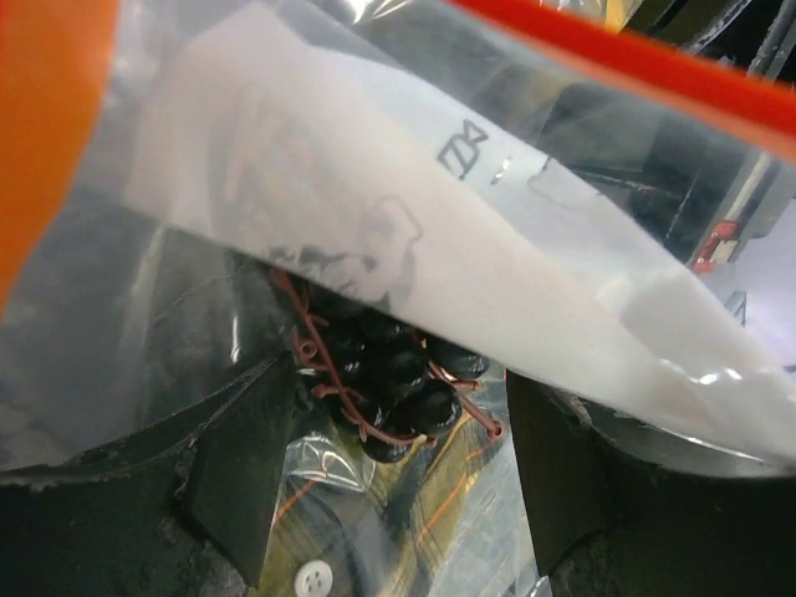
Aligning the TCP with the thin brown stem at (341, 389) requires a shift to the left.
